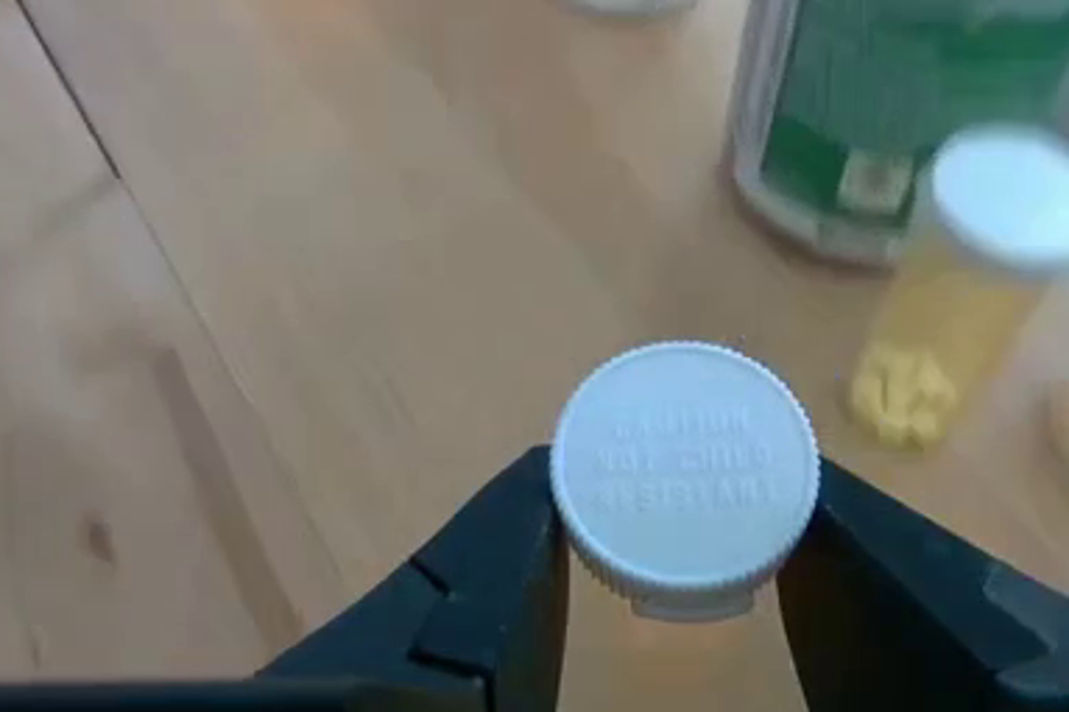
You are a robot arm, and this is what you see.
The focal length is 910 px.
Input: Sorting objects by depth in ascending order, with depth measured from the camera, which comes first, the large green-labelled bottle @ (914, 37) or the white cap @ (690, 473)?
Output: the white cap
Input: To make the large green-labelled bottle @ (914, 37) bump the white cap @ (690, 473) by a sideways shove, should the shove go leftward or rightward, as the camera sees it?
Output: leftward
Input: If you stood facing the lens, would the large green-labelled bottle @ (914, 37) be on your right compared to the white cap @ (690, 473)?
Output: no
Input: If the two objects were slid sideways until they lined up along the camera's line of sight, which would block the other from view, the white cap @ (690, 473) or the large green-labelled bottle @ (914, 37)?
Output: the white cap
